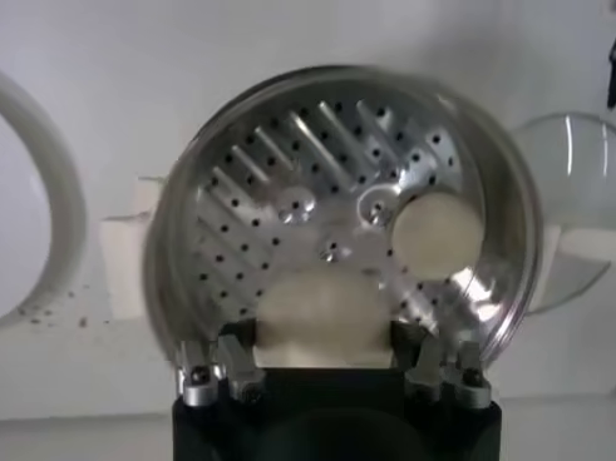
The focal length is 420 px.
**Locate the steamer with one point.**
(261, 188)

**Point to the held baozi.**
(321, 313)

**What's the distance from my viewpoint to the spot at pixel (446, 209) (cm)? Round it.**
34

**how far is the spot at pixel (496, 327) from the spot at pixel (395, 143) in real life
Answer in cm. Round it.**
18

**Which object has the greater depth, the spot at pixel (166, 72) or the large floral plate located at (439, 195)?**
Can't see any large floral plate.

